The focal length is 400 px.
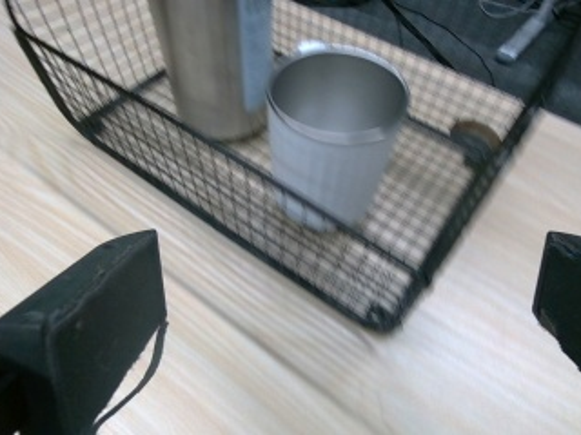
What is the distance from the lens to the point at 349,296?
277 millimetres

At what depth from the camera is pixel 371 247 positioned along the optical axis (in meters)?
0.190

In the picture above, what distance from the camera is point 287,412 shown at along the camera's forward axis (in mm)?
239

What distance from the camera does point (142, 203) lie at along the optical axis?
1.062 feet

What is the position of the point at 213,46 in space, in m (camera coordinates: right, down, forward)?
(-0.053, -0.118, 0.275)

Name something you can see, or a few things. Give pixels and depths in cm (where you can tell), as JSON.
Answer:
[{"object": "tall steel canister", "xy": [211, 64], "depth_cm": 28.5}, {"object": "wire basket", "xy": [229, 194]}, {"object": "steel cup", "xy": [338, 136]}]

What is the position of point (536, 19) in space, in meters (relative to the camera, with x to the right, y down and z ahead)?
(1.052, -0.851, 1.614)

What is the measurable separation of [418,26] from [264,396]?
175.0 centimetres

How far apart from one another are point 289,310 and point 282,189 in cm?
10.1

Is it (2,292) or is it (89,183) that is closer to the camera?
(2,292)

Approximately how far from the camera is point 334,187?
24.7 centimetres

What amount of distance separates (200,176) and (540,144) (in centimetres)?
32.3

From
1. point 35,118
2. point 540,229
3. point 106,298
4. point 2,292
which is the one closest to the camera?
point 106,298

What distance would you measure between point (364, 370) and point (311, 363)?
1.35 inches

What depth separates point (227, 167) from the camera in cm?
34.7

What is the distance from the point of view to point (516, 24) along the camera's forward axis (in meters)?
1.651

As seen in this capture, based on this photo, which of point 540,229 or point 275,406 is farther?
point 540,229

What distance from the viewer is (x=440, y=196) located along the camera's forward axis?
0.330 meters
